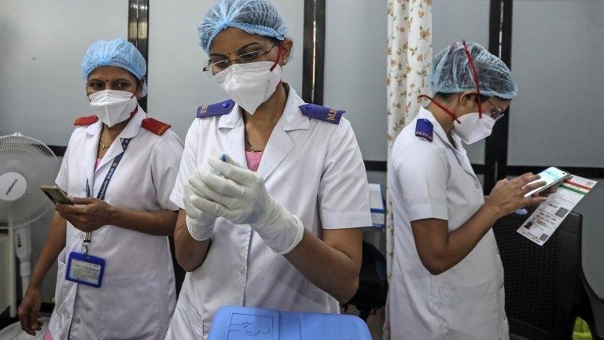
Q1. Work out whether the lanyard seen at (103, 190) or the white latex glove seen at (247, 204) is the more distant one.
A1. the lanyard

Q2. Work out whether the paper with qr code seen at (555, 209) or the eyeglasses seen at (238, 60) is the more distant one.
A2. the paper with qr code

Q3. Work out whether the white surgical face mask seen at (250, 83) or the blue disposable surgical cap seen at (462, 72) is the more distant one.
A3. the blue disposable surgical cap

